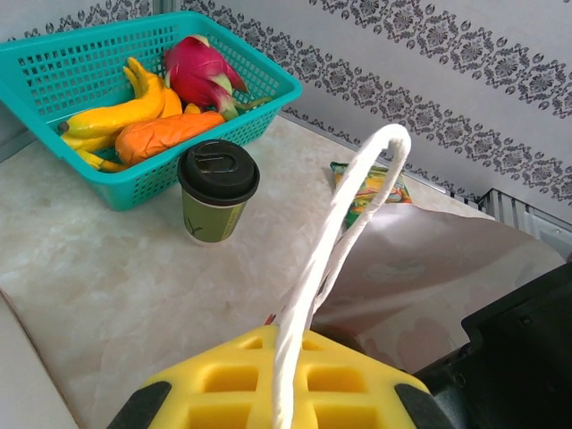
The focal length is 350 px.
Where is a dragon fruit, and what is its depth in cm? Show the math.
Location: (201, 72)
Opposite edges: (171, 48), (236, 108)
Span in the image = √((236 − 171)² + (108 − 48)²) = 88 px
Real span ≈ 13.3 cm
Depth = focal length × real span ÷ span in the image = 350 × 13.3 ÷ 88 = 52.9 cm
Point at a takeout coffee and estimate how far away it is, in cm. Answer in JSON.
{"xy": [216, 191], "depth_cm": 35.5}
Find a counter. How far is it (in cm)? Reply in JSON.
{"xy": [108, 269], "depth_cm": 39.7}
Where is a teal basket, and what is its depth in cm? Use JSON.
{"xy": [90, 63], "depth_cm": 50.2}
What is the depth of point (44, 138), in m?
0.352
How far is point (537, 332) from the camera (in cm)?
12.8
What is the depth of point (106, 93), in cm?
54.5
